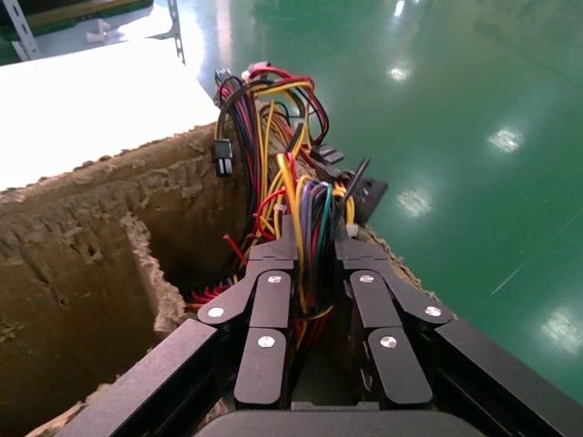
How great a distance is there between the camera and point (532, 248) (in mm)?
1338

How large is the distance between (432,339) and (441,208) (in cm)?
142.5

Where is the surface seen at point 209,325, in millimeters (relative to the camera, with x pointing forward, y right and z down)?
(95, -20, 26)

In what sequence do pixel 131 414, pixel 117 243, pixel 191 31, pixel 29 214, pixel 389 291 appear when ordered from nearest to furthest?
1. pixel 131 414
2. pixel 389 291
3. pixel 29 214
4. pixel 117 243
5. pixel 191 31

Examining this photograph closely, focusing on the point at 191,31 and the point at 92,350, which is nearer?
the point at 92,350

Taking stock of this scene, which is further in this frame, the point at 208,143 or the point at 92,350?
the point at 92,350

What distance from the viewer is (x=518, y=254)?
51.90 inches

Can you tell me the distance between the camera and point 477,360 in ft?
0.272

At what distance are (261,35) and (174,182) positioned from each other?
2.108 m

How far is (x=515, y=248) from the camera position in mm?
1336

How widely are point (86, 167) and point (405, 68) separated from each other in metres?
2.066

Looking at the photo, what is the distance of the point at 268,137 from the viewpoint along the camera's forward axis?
0.228 metres

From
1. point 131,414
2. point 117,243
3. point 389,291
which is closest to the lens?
point 131,414

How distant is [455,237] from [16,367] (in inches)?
51.78

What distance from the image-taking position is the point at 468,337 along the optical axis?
0.295 feet

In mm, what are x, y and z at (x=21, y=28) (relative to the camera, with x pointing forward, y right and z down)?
(1107, -763, -536)

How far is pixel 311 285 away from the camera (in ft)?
0.468

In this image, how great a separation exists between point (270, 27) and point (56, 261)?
222.6 cm

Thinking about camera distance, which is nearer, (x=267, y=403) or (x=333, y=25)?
(x=267, y=403)

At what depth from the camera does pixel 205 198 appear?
0.248m

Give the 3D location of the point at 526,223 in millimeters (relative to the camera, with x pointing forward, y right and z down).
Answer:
(1409, 833, 18)

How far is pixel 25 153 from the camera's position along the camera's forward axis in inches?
23.08

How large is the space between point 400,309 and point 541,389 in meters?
0.035
